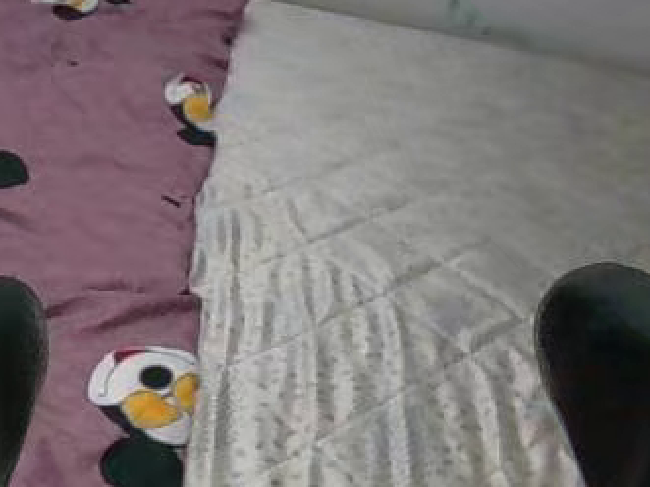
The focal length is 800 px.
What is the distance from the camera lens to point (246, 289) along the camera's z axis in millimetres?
699

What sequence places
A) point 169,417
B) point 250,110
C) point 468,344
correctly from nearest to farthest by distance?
point 169,417 → point 468,344 → point 250,110

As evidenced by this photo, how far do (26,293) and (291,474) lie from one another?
0.47 m

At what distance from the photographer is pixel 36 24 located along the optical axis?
3.191 feet

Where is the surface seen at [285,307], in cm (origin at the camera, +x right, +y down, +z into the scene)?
(-3.5, 5.6, 69.1)

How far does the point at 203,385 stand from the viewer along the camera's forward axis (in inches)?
23.28

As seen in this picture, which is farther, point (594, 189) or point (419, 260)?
point (594, 189)

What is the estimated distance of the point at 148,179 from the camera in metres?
0.77

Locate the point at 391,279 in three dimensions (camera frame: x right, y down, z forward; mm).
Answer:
(61, 35, 761)

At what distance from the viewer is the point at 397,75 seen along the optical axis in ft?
3.88

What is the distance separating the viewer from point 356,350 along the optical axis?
2.184ft

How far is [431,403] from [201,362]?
0.600 ft

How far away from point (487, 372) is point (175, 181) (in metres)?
0.35

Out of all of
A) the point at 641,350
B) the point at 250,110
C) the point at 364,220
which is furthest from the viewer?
the point at 250,110

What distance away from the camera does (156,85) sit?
0.91 metres

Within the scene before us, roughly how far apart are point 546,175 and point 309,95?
316 millimetres

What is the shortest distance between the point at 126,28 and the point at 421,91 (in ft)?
1.37

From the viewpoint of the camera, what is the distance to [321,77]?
1.11 metres

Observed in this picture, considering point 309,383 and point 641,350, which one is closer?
point 641,350

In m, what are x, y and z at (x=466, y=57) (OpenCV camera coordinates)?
(0.221, -0.294, 1.311)

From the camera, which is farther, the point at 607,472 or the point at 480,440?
the point at 480,440

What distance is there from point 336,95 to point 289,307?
466 mm

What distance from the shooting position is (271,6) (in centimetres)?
130.7
